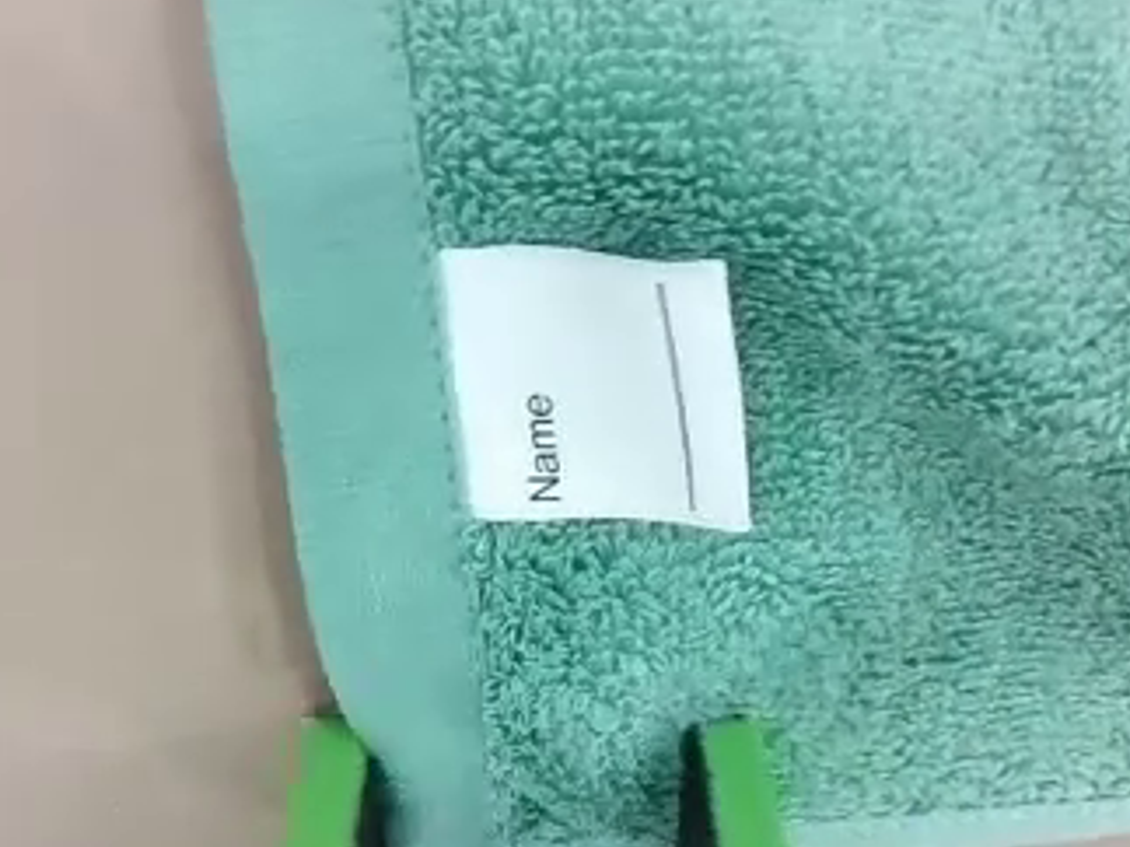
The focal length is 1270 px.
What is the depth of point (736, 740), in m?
0.14
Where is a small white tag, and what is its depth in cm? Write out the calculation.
Location: (589, 390)
Edge pixels: (453, 390), (739, 390)
Size in pixels = 739 - 453 = 286 px
Actual size ≈ 2.9 cm
Distance from the camera = focal length * actual size / size in pixels = 1270 * 2.9 / 286 = 12.9 cm
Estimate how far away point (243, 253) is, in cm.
13.1
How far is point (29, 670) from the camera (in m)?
0.15
